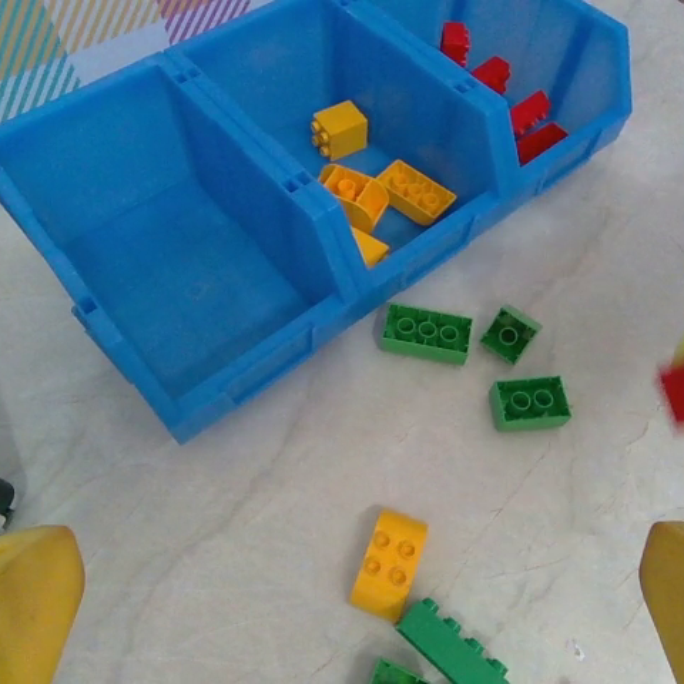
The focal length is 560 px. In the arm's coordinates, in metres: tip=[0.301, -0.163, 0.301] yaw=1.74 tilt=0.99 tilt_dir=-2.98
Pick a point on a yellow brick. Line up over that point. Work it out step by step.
Yellow brick: pixel (386, 573)
Where the gripper would land: (349, 642)
Error right in the image ≈ 0.022 m
Error up in the image ≈ 0.037 m
Image right, in the arm's axes = (cos(yaw), sin(yaw)) = (cos(1.74), sin(1.74)) = (-0.168, 0.986)
Image up, in the arm's axes = (-sin(yaw), cos(yaw)) = (-0.986, -0.168)
Move = error right × image right + error up × image up = 0.022 × (-0.168, 0.986) + 0.037 × (-0.986, -0.168) = (-0.040, 0.015) m
Target = tip + move = (0.301, -0.163) + (-0.040, 0.015) = (0.261, -0.148) m
Length of the move = √((-0.040)² + 0.015²) = 0.043 m
Lined up before moving (within 0.02 m)? 0.043 ≥ 0.02, so no
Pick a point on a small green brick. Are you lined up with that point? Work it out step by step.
Small green brick: pixel (523, 405)
Where the gripper would land: (349, 642)
Error right in the image ≈ 0.120 m
Error up in the image ≈ 0.146 m
Image right, in the arm's axes = (cos(yaw), sin(yaw)) = (cos(1.74), sin(1.74)) = (-0.168, 0.986)
Image up, in the arm's axes = (-sin(yaw), cos(yaw)) = (-0.986, -0.168)
Move = error right × image right + error up × image up = 0.120 × (-0.168, 0.986) + 0.146 × (-0.986, -0.168) = (-0.164, 0.094) m
Target = tip + move = (0.301, -0.163) + (-0.164, 0.094) = (0.137, -0.069) m
Length of the move = √((-0.164)² + 0.094²) = 0.189 m
Lined up (within 0.02 m)? 0.189 ≥ 0.02, so no
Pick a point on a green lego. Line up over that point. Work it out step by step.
Green lego: pixel (510, 331)
Where the gripper would land: (349, 642)
Error right in the image ≈ 0.119 m
Error up in the image ≈ 0.206 m
Image right, in the arm's axes = (cos(yaw), sin(yaw)) = (cos(1.74), sin(1.74)) = (-0.168, 0.986)
Image up, in the arm's axes = (-sin(yaw), cos(yaw)) = (-0.986, -0.168)
Move = error right × image right + error up × image up = 0.119 × (-0.168, 0.986) + 0.206 × (-0.986, -0.168) = (-0.223, 0.083) m
Target = tip + move = (0.301, -0.163) + (-0.223, 0.083) = (0.078, -0.080) m
Length of the move = √((-0.223)² + 0.083²) = 0.238 m
Lined up before moving (within 0.02 m)? 0.238 ≥ 0.02, so no
